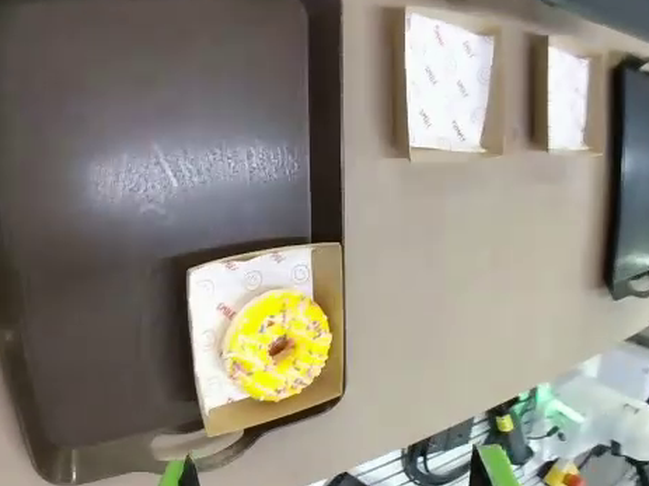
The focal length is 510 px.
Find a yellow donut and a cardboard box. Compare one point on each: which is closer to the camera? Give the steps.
Yellow donut: pixel (276, 342), depth ≈ 40.8 cm
Cardboard box: pixel (473, 23), depth ≈ 45.8 cm
Depths: 40.8 < 45.8
Answer: yellow donut
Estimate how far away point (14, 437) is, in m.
0.339
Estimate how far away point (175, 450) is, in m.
0.419
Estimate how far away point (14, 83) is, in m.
0.277
